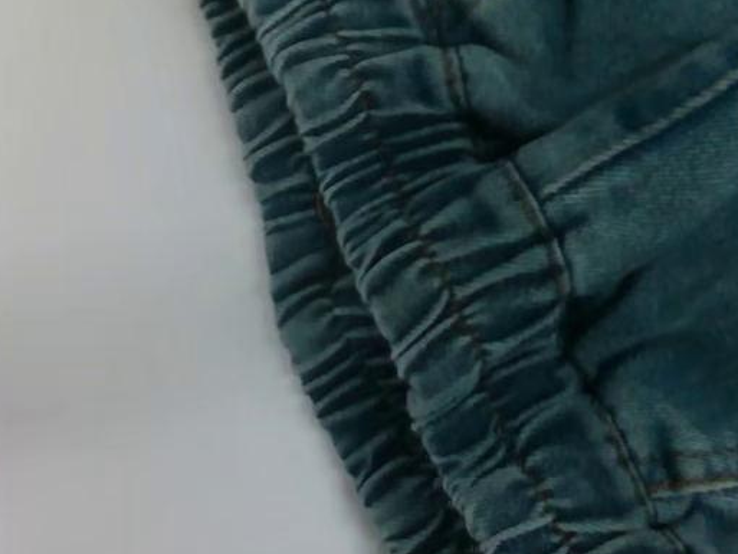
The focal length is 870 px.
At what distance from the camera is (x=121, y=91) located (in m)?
0.210

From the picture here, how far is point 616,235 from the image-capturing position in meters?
0.185

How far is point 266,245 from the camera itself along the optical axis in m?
0.199

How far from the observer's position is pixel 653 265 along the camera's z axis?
189mm

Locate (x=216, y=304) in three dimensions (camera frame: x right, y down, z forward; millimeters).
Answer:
(-35, 6, 199)

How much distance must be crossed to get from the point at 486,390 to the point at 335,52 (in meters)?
0.081

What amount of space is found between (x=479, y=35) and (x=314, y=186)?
0.051 meters

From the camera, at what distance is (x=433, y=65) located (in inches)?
7.68

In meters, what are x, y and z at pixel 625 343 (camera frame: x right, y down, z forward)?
(0.055, 0.014, 0.188)

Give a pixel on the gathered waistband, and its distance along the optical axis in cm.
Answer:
[439,300], 18.2 cm

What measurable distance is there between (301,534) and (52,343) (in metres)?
0.071

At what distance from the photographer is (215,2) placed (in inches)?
8.27

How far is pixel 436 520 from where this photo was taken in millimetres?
183

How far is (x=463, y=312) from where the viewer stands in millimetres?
182

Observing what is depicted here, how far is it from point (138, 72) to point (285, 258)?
0.192 feet
